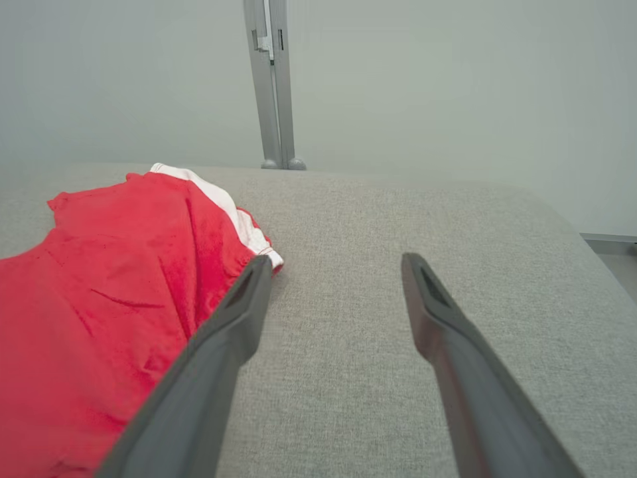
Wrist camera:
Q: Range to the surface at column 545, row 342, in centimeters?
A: Maybe 22.9 cm.
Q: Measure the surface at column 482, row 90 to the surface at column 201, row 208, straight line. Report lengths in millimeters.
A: Close to 550 mm.
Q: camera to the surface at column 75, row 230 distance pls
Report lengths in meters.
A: Looks like 0.277 m.
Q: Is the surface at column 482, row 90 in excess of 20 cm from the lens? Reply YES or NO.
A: YES
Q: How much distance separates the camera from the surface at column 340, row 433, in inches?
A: 7.3 in.
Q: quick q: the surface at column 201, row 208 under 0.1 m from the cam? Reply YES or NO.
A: NO
